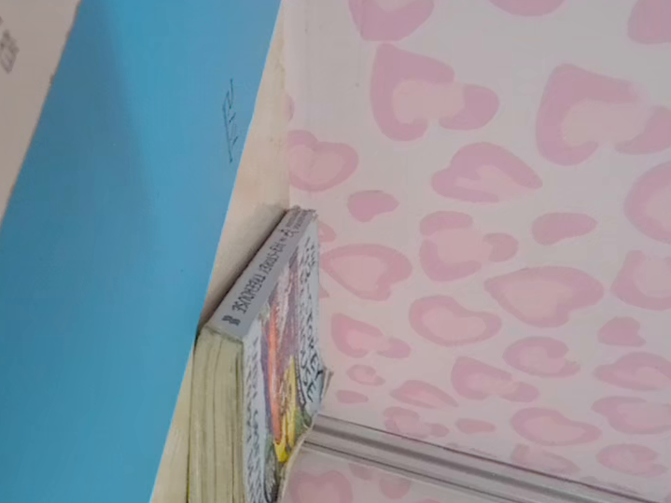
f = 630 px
the spot at pixel (161, 176) depth estimate (metres): 0.17
the spot at pixel (437, 203) observed depth (metres): 0.51
the spot at pixel (292, 394) depth (from camera) (metres): 0.42
the spot at pixel (139, 476) distance from the spot at pixel (484, 286) (metres): 0.40
further back: the spot at pixel (629, 312) or the spot at pixel (139, 476): spot at pixel (629, 312)
greater camera distance (the spot at pixel (82, 288), the spot at pixel (484, 286)): spot at pixel (484, 286)
